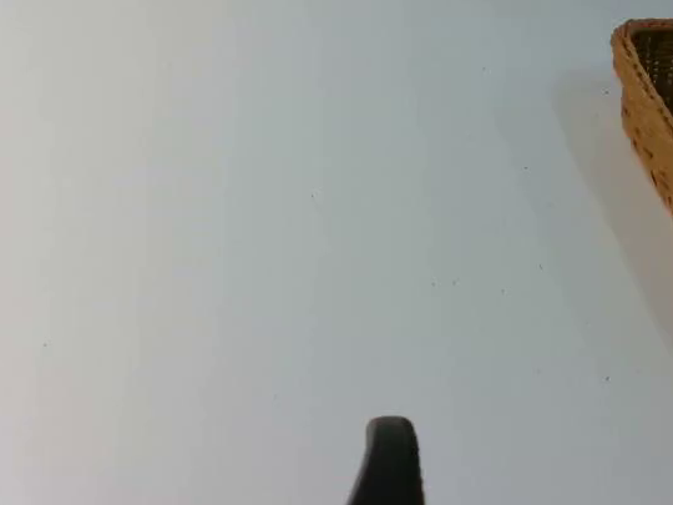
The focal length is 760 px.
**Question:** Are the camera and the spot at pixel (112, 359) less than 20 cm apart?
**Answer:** no

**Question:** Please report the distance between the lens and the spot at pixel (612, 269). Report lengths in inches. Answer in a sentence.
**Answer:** In camera coordinates, the spot at pixel (612, 269) has a depth of 20.2 in.

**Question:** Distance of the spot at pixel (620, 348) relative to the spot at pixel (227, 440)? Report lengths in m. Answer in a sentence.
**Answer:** A string stretched from the spot at pixel (227, 440) to the spot at pixel (620, 348) would measure 0.244 m.

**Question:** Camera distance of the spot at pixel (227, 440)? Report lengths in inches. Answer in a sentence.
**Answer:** The estimated depth of the spot at pixel (227, 440) from the camera is 16.4 in.

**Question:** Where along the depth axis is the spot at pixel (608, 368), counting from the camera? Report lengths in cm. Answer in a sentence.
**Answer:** The spot at pixel (608, 368) lies at roughly 46.3 cm from the camera.

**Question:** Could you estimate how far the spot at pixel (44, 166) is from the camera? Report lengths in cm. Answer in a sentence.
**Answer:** In camera coordinates, the spot at pixel (44, 166) has a depth of 54.1 cm.

